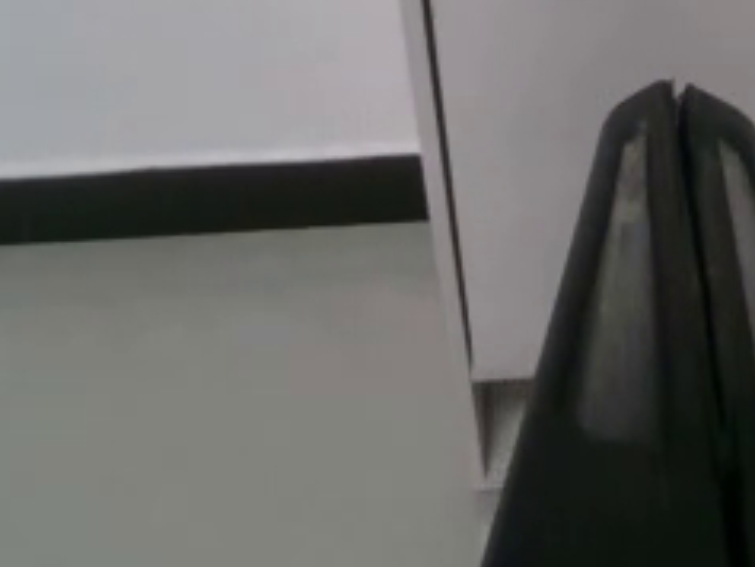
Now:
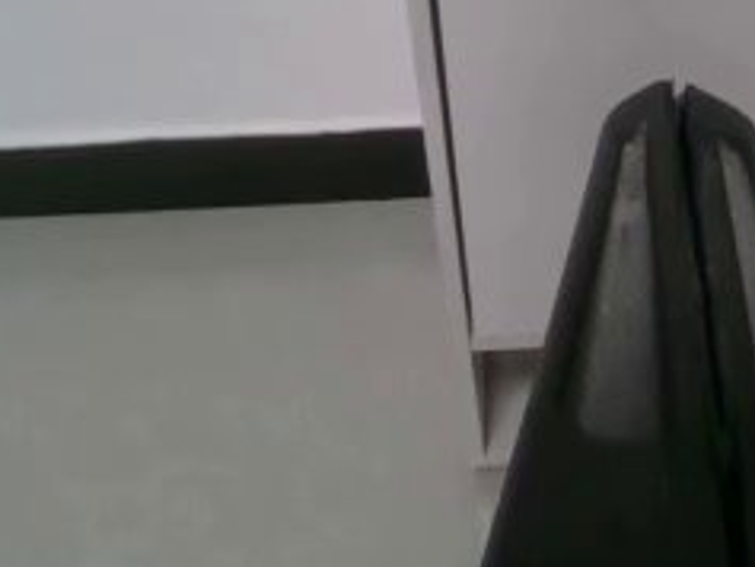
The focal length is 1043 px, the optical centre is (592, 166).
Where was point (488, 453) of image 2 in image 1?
[488, 477]
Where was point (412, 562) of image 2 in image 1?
out of view
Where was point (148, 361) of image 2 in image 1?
[152, 388]
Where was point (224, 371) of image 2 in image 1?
[227, 397]
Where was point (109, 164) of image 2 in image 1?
[113, 193]
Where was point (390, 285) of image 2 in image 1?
[389, 310]
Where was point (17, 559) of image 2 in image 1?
out of view
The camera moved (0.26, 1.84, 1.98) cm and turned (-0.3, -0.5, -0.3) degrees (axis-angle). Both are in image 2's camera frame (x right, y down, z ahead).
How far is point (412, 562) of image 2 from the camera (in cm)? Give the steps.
Same point in image 1: out of view, so can't triangulate
Estimated depth: about 68.2 cm
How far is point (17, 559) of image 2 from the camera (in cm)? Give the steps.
Same point in image 1: out of view, so can't triangulate
Estimated depth: about 68.3 cm
